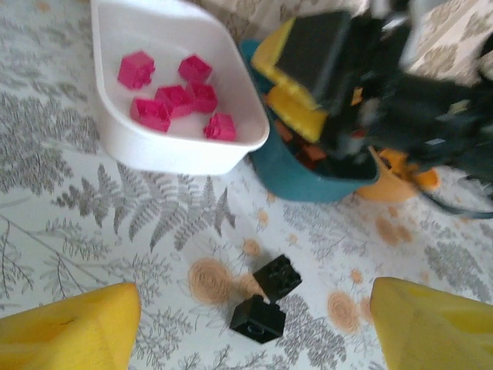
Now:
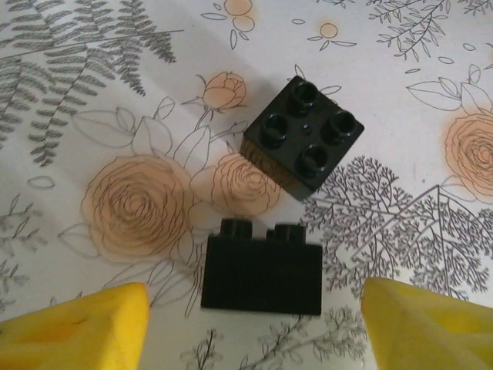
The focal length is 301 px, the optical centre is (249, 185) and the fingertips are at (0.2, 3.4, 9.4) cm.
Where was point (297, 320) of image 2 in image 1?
[262, 353]
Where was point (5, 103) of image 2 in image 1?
[168, 218]
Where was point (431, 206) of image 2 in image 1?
[319, 325]
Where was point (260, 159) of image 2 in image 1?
[263, 279]
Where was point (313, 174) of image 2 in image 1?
[282, 290]
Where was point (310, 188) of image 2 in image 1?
[278, 296]
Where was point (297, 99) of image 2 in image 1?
[283, 262]
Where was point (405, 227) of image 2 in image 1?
[308, 330]
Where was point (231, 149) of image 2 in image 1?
[249, 272]
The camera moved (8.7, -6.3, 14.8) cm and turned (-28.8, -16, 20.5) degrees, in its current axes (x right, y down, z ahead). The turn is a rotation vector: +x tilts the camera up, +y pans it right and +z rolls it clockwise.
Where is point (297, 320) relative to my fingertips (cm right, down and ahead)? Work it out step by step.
Match in image 1: (262, 353)
Lens distortion: small
Corrected for the turn = (262, 353) rotated by (28.8, 16, -20.5) degrees = (372, 165)
Shift in y = 165 - 320 = -155 px
Pixels from centre = 165 - 185 = -20 px
Depth = (focal length * move down - pixels from centre * move ahead) / shift = (301 * (-6.3) - (-20) * 14.8) / (-155) = (-1896.3 - (-296)) / (-155) = -1600.3 / (-155) = 10.3 cm
Right of the camera = (x - centre x) * depth / focal length = (297 - 249) * 10.3 / 301 = 1.6 cm
Down from the camera = (y - centre y) * depth / focal length = (320 - 185) * 10.3 / 301 = 4.6 cm
Offset = (right, down, depth) - fingertips = (1.6, 4.6, 10.3) - (0.2, 3.4, 9.4) = (1.4, 1.2, 0.9) cm
Would closing now pinch that exact spot? maybe
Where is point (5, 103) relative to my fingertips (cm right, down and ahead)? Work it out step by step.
Match in image 1: (168, 218)
Lens distortion: small
Corrected for the turn = (168, 218) rotated by (28.8, 16, -20.5) degrees = (241, 77)
Shift in x = 241 - 5 = 236 px
Pixels from centre = 241 - 249 = -8 px
Depth = (focal length * move right - pixels from centre * move ahead) / shift = (301 * 8.7 - (-8) * 14.8) / 236 = (2618.7 - (-118.4)) / 236 = 2737.1 / 236 = 11.6 cm
Right of the camera = (x - centre x) * depth / focal length = (5 - 249) * 11.6 / 301 = -9.4 cm
Down from the camera = (y - centre y) * depth / focal length = (103 - 185) * 11.6 / 301 = -3.2 cm
Offset = (right, down, depth) - fingertips = (-9.4, -3.2, 11.6) - (0.2, 3.4, 9.4) = (-9.6, -6.6, 2.2) cm
Would closing now pinch that exact spot? no
